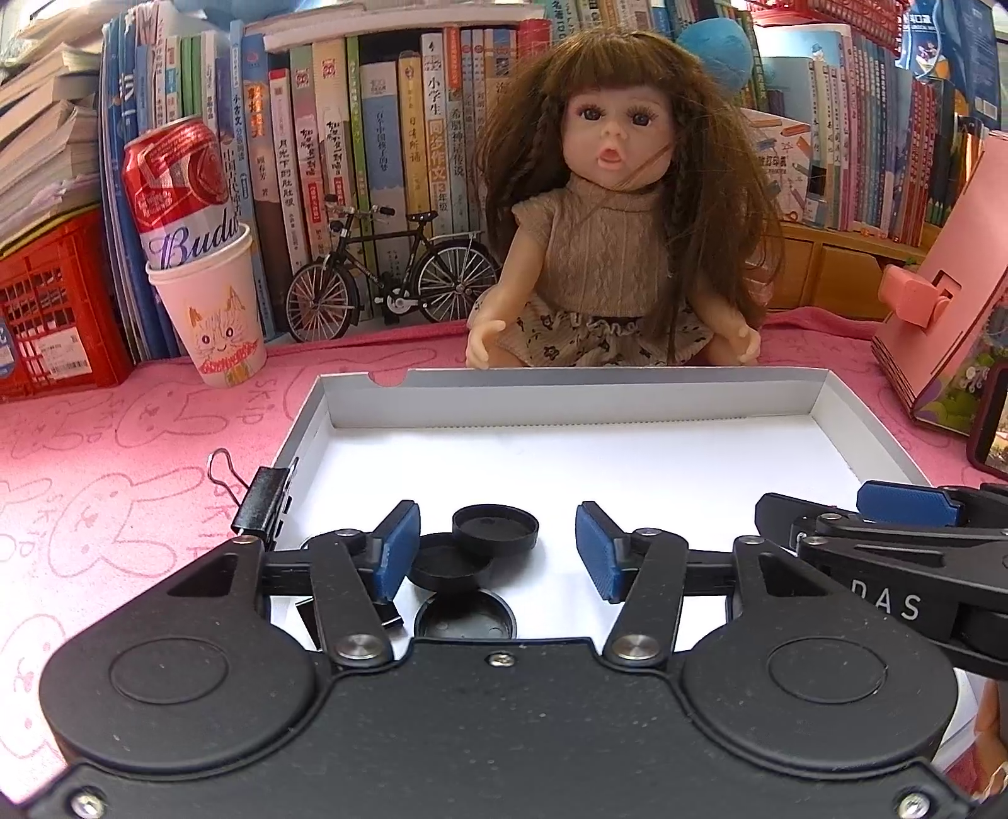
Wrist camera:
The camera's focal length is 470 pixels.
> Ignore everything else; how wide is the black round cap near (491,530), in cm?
3.2 centimetres
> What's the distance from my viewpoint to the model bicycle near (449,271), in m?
0.345 metres
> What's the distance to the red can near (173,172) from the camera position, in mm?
203 millimetres
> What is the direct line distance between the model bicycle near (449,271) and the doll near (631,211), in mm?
147 millimetres
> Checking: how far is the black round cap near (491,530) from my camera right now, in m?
0.172 metres
